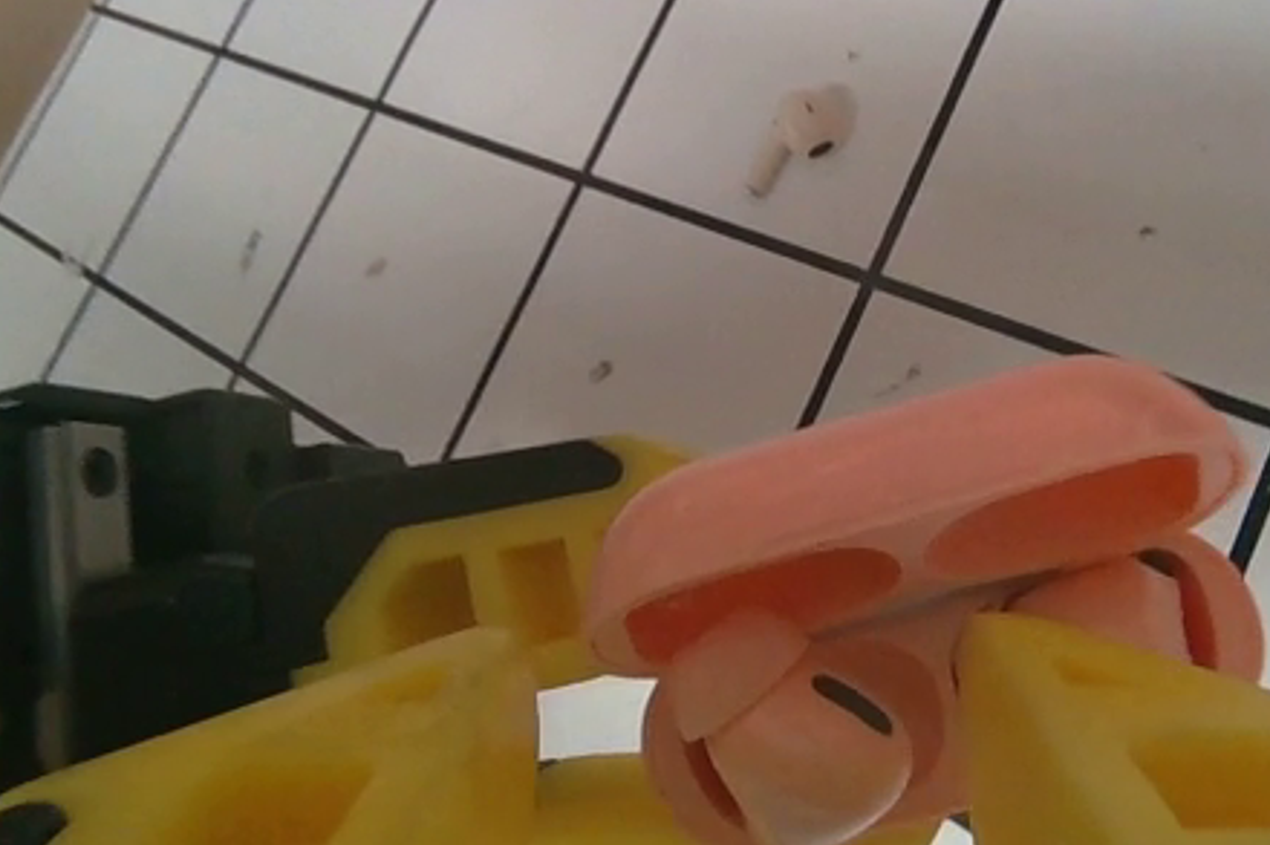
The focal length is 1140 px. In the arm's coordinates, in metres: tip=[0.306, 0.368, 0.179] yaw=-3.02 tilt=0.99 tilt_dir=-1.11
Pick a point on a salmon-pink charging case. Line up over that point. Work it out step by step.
Salmon-pink charging case: pixel (922, 497)
Where the gripper would land: (786, 691)
Offset right in the picture: about 0.016 m
Offset up in the picture: about 0.013 m
Picture right, in the arm's axes = (cos(yaw), sin(yaw)) = (cos(-3.02), sin(-3.02)) = (-0.993, -0.121)
Picture up, in the arm's axes = (-sin(yaw), cos(yaw)) = (0.121, -0.993)
Move = offset right * picture right + offset up * picture up = 0.016 * (-0.993, -0.121) + 0.013 * (0.121, -0.993) = (-0.014, -0.015) m
Goal = tip + move = (0.306, 0.368) + (-0.014, -0.015) = (0.292, 0.353) m
Length of the move = sqrt((-0.014)^2 + (-0.015)^2) = 0.021 m
Already lined up (within 0.02 m)? 0.021 >= 0.02, so no
